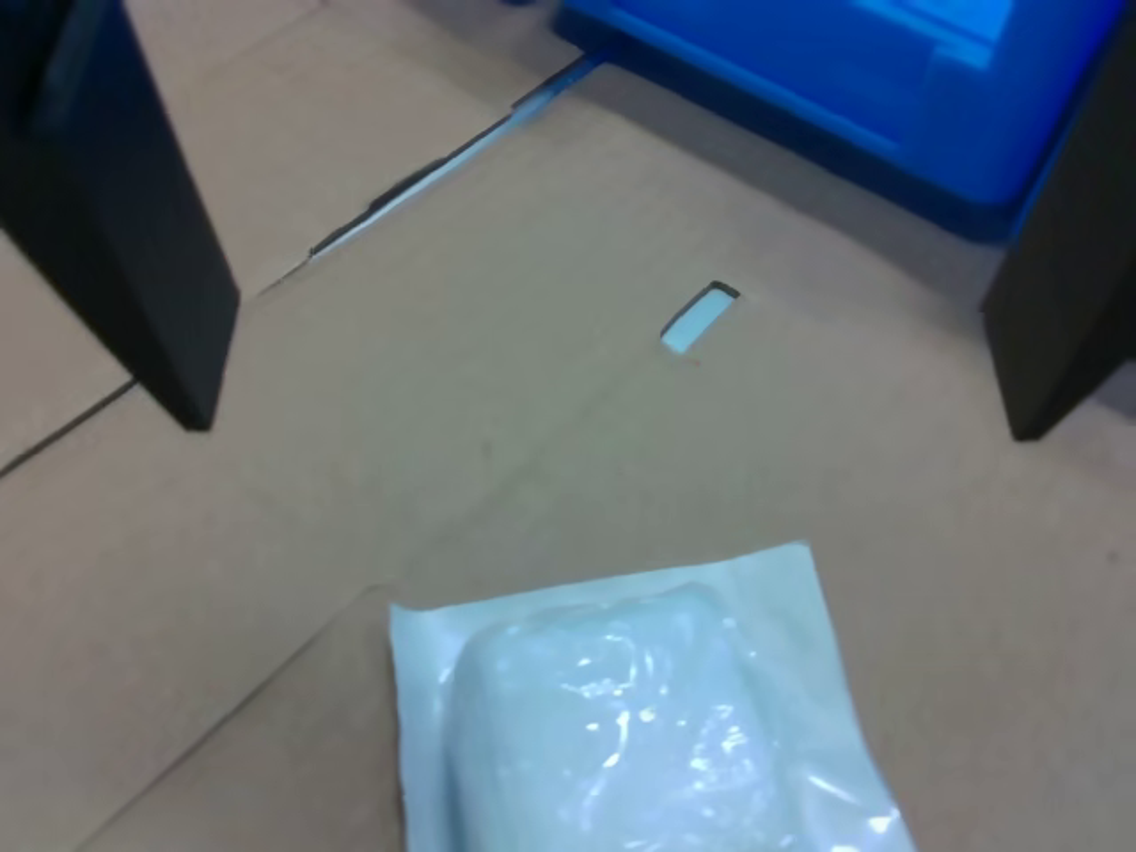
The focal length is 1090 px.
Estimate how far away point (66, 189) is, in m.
0.083
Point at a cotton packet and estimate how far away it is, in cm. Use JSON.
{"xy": [661, 710], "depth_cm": 17.7}
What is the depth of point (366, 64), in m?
0.321
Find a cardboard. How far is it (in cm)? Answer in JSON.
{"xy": [464, 418], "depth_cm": 24.6}
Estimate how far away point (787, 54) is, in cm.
29.4
